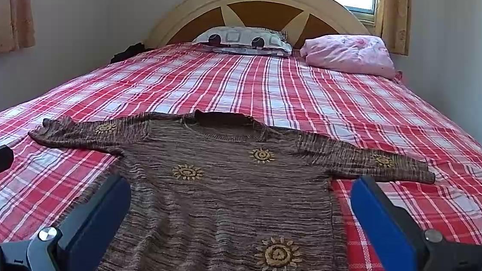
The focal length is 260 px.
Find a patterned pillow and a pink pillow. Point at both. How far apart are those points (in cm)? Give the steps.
Patterned pillow: at (250, 41), depth ≈ 166.0 cm
Pink pillow: at (362, 54), depth ≈ 145.2 cm
Difference in the image plane ≈ 67.9 cm
Depth difference = 166.0 - 145.2 = 20.8 cm
Total distance = sqrt(difference in the image plane^2 + depth difference^2) = sqrt(67.9^2 + 20.8^2) = 71.0 cm
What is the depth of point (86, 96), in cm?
78.4
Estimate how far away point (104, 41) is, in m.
2.14
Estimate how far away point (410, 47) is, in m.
1.79
